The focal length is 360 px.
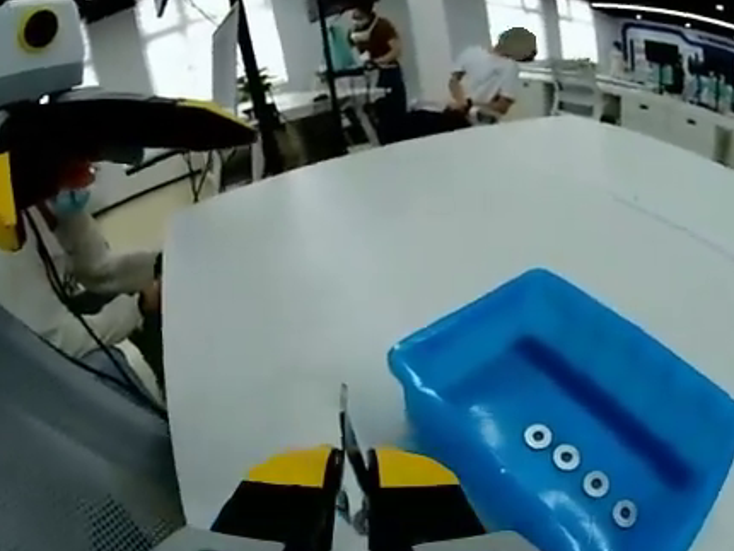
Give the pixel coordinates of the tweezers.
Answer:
(347, 429)

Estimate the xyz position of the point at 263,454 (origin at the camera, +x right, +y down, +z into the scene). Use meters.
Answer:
(-0.059, 0.105, 0.187)

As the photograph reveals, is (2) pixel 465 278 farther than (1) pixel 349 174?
No

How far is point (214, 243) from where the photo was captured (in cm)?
43.9

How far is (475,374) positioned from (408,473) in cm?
14.1

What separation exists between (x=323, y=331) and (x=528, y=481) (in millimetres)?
182

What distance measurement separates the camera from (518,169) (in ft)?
1.729

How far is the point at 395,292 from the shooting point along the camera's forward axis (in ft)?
1.000

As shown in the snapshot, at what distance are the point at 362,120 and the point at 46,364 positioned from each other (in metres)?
2.293

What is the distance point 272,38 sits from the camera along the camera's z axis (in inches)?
142.18

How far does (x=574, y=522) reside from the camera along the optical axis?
12.3 cm

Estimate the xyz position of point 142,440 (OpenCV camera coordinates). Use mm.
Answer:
(-142, 107, 180)

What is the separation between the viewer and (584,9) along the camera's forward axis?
422.7cm

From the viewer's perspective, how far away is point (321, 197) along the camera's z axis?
51.7cm

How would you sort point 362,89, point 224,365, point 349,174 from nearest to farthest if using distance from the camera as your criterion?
1. point 224,365
2. point 349,174
3. point 362,89

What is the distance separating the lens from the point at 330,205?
48.4cm

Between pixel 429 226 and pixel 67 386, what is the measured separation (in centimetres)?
36.9

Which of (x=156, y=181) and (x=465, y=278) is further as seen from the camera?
(x=156, y=181)
